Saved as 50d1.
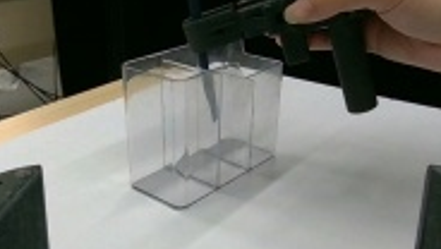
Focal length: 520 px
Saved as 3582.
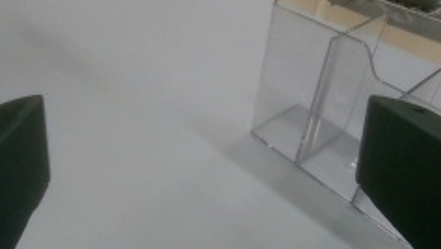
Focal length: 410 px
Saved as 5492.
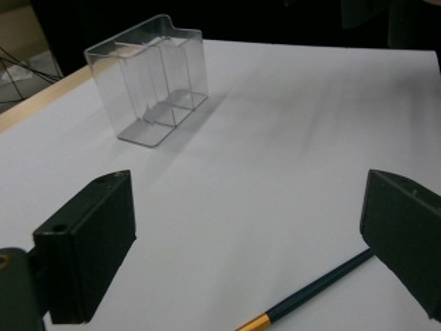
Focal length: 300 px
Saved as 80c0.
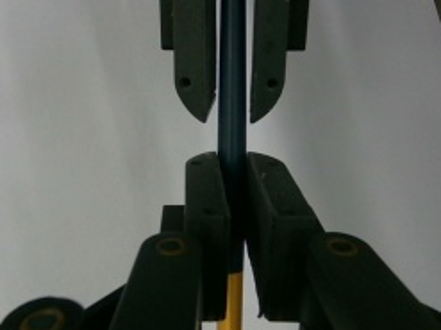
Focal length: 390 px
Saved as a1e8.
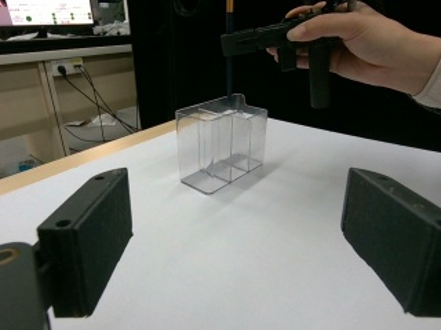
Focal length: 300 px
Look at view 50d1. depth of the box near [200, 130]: 372 millimetres
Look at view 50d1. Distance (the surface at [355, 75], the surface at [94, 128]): 265 millimetres
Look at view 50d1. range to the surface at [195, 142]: 371 millimetres
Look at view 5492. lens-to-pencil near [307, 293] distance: 191 millimetres
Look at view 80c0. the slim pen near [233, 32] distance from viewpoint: 93 millimetres
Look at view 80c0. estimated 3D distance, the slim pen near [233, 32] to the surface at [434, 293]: 156 millimetres
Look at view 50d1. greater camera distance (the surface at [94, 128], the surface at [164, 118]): The surface at [94, 128]
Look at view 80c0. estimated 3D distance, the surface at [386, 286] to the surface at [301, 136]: 132 millimetres
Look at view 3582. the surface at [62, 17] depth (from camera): 406 millimetres
